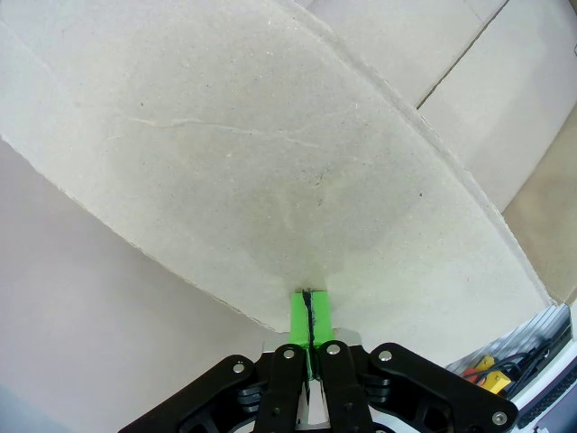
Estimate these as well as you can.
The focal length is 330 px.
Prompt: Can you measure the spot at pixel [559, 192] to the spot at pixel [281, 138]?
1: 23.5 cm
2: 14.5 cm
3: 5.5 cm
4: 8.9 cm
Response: 1: 23.5 cm

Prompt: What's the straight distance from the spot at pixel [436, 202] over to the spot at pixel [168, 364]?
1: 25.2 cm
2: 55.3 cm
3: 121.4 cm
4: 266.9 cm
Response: 1: 25.2 cm

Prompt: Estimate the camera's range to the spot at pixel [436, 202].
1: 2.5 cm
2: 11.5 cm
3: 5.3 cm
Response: 2: 11.5 cm

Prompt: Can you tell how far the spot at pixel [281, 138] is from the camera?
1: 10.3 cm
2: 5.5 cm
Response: 1: 10.3 cm

